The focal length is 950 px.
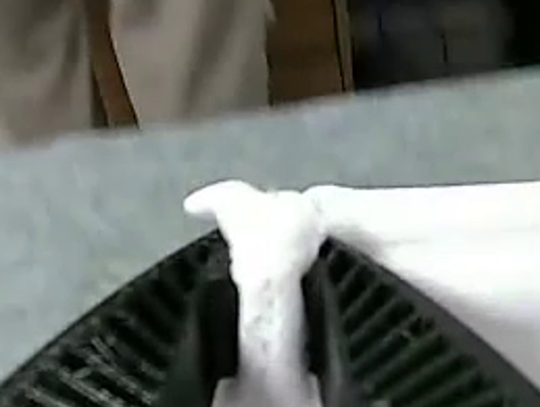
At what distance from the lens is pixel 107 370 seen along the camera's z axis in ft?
0.338

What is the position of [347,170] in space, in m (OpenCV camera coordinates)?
(0.042, -0.018, 0.520)

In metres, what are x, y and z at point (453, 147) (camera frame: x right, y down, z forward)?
(0.100, -0.030, 0.514)

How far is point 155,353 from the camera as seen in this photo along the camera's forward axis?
0.350ft

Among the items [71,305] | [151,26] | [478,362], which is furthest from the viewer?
[151,26]

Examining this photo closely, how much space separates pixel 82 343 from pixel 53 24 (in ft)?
2.662

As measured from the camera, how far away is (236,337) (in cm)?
12.8

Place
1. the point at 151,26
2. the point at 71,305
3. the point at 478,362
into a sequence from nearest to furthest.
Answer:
the point at 478,362
the point at 71,305
the point at 151,26

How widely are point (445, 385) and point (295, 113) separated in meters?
0.462

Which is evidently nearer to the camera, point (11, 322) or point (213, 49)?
point (11, 322)

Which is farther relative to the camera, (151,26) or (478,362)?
(151,26)

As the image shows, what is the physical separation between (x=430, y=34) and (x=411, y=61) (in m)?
0.072

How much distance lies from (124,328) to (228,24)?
76.9cm

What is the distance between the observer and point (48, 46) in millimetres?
891

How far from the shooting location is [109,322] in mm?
111

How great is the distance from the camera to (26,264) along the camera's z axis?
20.76 inches

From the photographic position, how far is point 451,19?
5.077ft

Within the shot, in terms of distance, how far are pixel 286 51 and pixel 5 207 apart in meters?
0.720

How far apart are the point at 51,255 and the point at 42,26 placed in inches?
15.90

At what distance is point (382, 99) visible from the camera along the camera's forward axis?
1.801ft

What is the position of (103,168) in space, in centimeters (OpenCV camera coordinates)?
(-9.8, -2.1, 56.2)

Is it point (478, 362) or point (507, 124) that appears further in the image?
point (507, 124)

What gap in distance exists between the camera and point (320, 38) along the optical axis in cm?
122.0
